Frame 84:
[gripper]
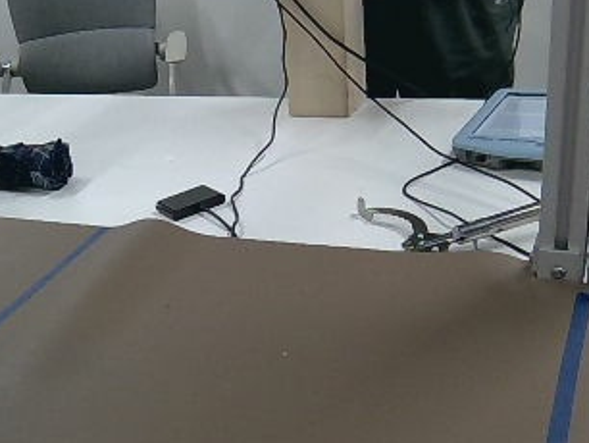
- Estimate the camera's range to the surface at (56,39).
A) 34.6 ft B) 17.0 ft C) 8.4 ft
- C
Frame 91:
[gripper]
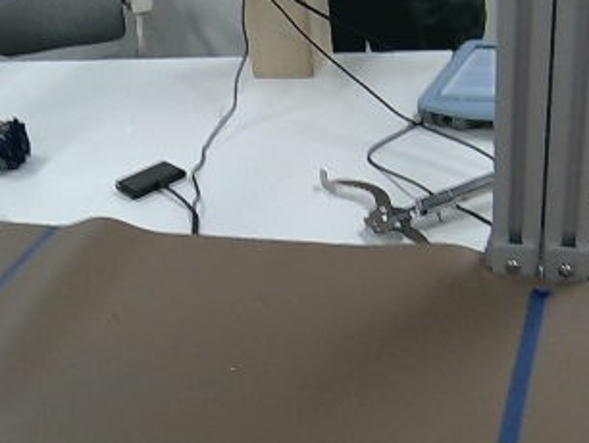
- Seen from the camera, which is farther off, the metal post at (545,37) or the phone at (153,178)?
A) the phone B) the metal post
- A
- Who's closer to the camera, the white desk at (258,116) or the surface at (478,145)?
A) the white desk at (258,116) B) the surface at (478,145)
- B
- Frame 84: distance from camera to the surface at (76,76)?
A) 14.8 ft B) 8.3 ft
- B
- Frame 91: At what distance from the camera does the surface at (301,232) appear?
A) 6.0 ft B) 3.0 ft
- B
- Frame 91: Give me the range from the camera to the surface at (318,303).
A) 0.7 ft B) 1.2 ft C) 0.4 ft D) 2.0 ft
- D
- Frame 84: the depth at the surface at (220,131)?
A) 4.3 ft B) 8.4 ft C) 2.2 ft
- A
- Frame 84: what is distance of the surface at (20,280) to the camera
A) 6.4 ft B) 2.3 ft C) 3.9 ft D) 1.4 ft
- B
